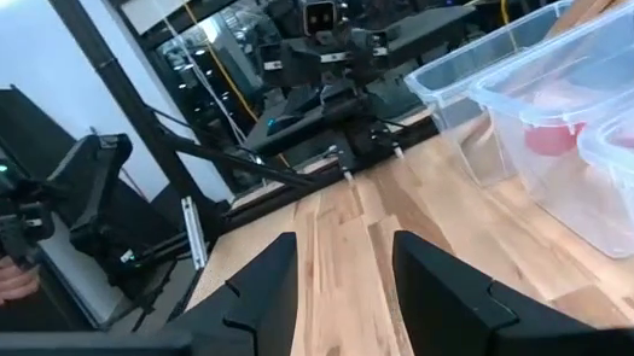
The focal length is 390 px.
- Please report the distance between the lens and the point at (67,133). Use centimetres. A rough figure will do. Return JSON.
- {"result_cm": 330}
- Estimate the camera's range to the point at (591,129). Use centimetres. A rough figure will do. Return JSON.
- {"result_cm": 24}
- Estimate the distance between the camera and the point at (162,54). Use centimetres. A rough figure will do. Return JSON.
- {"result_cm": 413}
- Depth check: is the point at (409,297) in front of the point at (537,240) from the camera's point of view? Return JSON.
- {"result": true}
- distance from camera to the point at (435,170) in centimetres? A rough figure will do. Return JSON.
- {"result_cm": 63}
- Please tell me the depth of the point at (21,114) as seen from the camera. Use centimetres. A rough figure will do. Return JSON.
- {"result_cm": 287}
